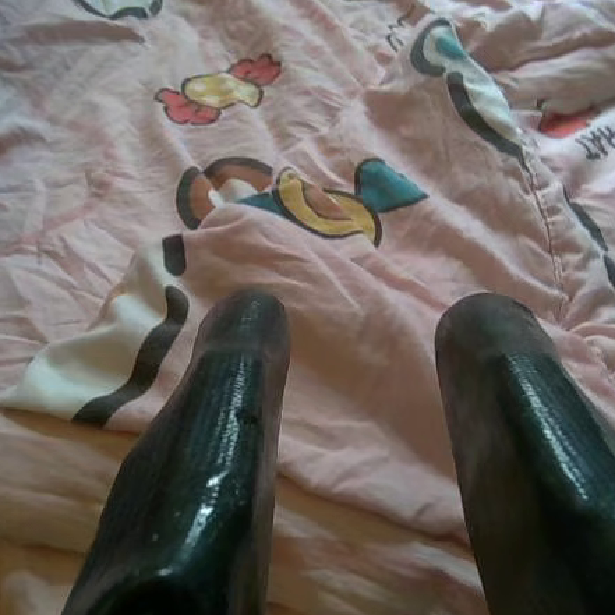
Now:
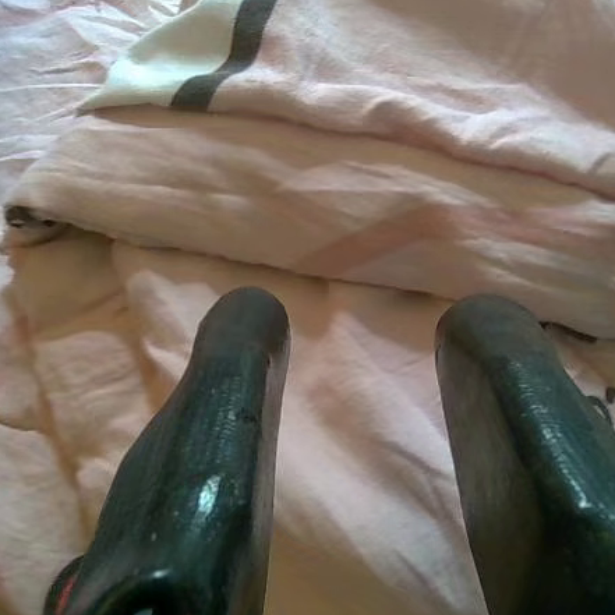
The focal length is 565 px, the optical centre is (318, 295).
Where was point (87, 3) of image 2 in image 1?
[30, 253]
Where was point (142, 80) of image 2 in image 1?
[52, 394]
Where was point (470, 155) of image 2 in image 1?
[315, 499]
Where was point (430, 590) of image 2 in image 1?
out of view
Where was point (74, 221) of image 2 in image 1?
out of view
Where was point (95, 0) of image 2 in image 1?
[38, 252]
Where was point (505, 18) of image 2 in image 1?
[357, 376]
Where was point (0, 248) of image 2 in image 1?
out of view
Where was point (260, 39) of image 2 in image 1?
[157, 373]
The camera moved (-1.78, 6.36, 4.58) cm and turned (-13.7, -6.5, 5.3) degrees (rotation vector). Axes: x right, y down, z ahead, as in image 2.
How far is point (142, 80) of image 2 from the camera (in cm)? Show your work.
Same point in image 1: (52, 394)
Lens distortion: small
With the camera's turn undone = (52, 394) rotated by (13.7, 6.5, -5.3) degrees = (134, 276)
Disparity in y = 276 - 80 = 196 px
Pixels from centre = 276 - 295 = -19 px
Depth = (focal length * move down - pixels from centre * move ahead) / disparity = (565 * 6.36 - (-19) * 4.58) / 196 = (3593.4 - (-87.02)) / 196 = 3680.42 / 196 = 18.8 cm
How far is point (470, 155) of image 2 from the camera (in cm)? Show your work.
Same point in image 1: (315, 499)
Lens distortion: small
With the camera's turn undone = (315, 499) rotated by (13.7, 6.5, -5.3) degrees = (390, 353)
Disparity in y = 353 - 155 = 198 px
Pixels from centre = 353 - 295 = 58 px
Depth = (focal length * move down - pixels from centre * move ahead) / disparity = (565 * 6.36 - 58 * 4.58) / 198 = (3593.4 - 265.64) / 198 = 3327.76 / 198 = 16.8 cm
